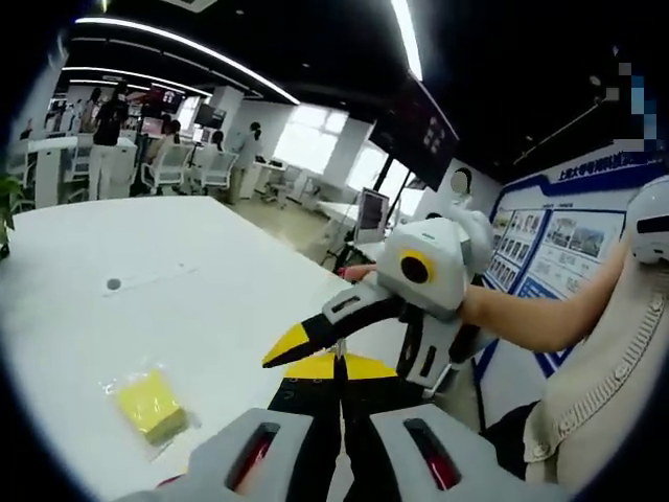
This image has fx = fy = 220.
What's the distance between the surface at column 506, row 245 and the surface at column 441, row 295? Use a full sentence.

The vector from the surface at column 506, row 245 to the surface at column 441, row 295 has a length of 328.0 cm.

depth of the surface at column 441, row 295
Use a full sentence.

The surface at column 441, row 295 is at a depth of 14.3 cm.

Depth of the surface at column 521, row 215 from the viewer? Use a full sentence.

The camera sees the surface at column 521, row 215 at a depth of 230.2 cm.

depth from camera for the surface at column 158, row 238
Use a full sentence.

The distance from the camera to the surface at column 158, row 238 is 53.0 cm.

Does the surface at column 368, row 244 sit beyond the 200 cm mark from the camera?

No.

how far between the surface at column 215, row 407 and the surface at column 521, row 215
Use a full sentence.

The actual distance between the surface at column 215, row 407 and the surface at column 521, row 215 is close to 350.9 cm.

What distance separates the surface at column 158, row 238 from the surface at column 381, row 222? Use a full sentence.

The actual distance between the surface at column 158, row 238 and the surface at column 381, row 222 is close to 99.8 cm.

